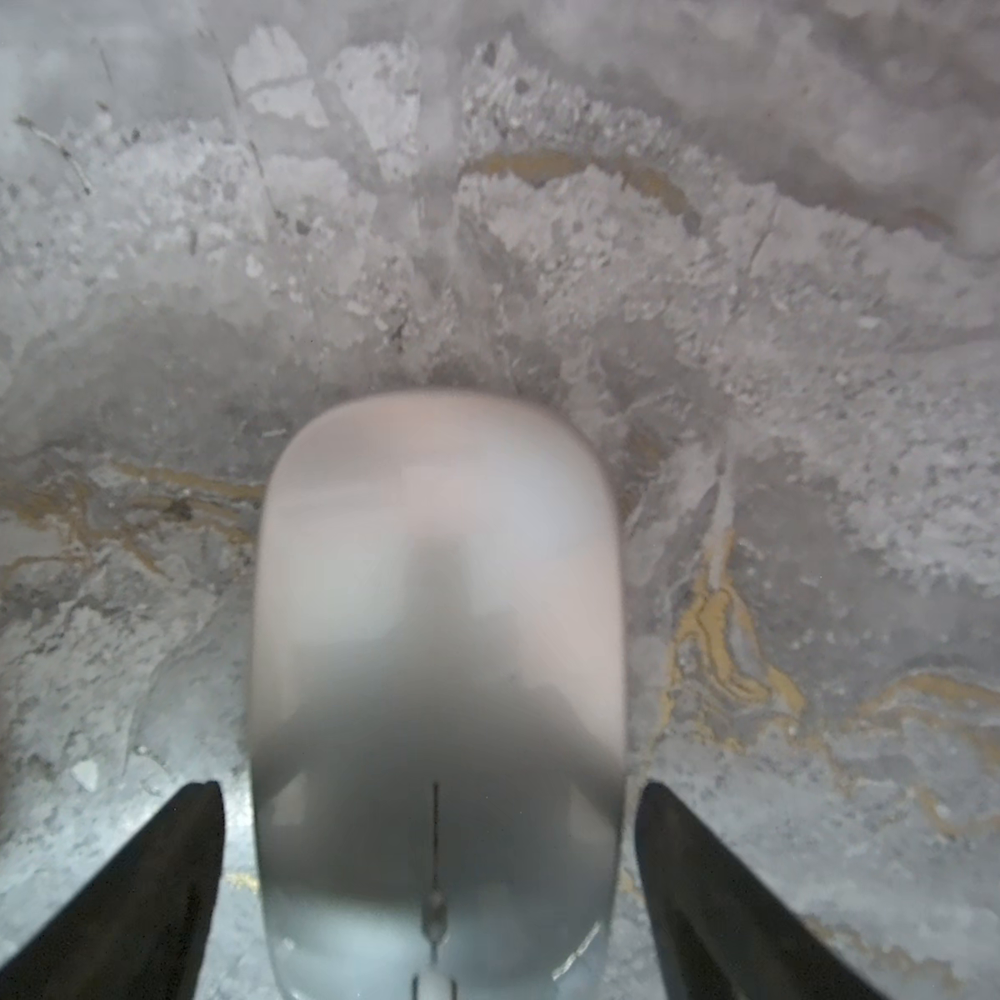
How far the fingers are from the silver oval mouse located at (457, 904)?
That's about 0.014 m.
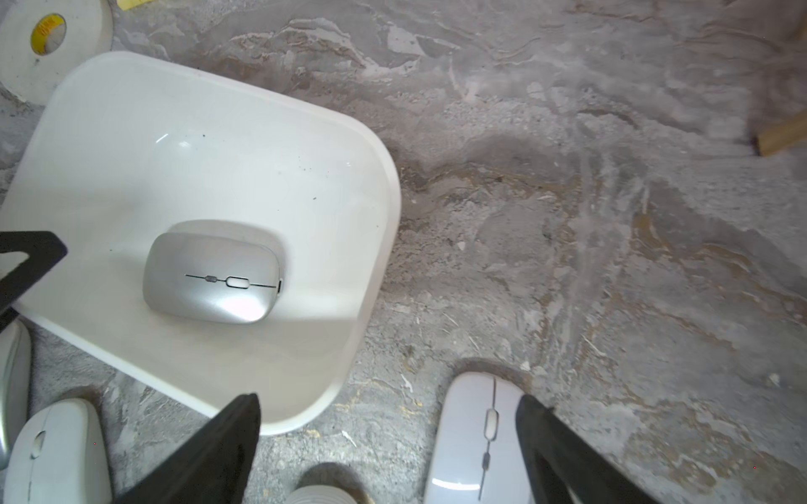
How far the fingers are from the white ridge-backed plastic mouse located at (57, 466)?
That's about 0.263 m.
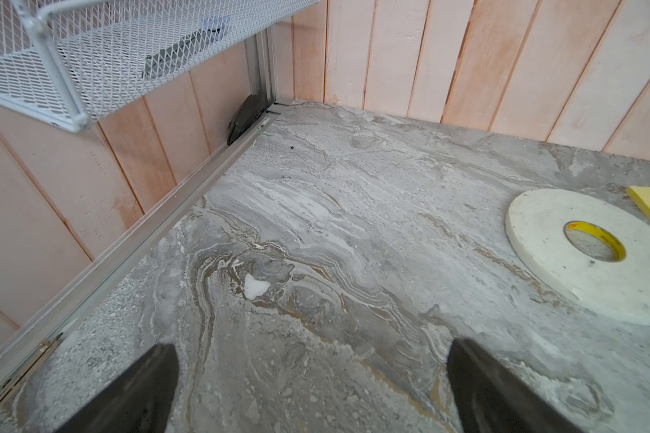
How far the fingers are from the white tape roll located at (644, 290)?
That's about 0.267 m.
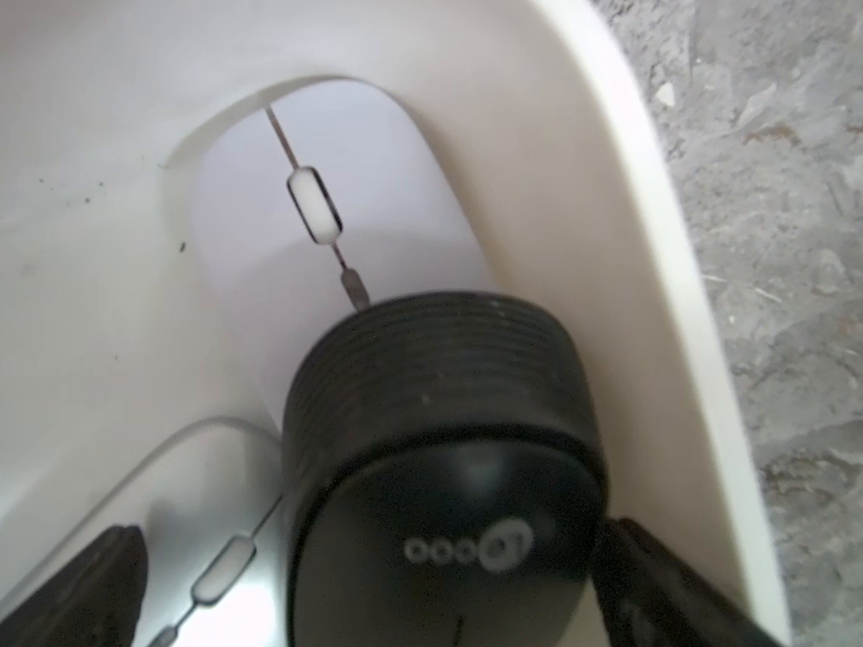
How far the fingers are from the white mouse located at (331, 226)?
That's about 0.061 m.
